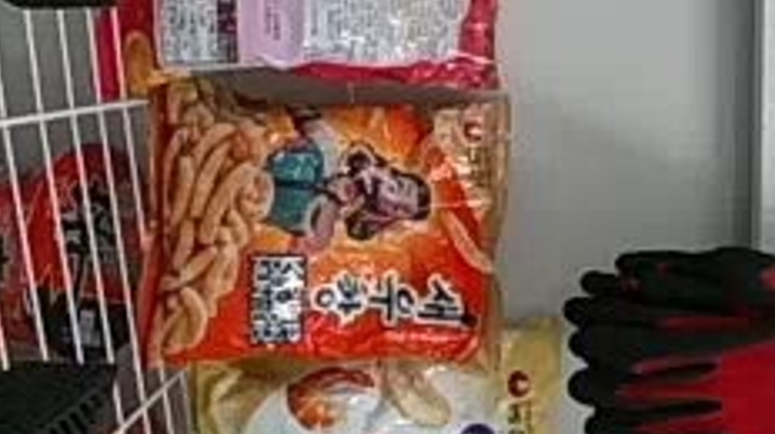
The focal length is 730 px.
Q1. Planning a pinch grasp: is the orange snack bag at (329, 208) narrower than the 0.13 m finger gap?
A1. No.

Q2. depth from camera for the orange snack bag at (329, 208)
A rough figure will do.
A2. I'd estimate 41 cm.

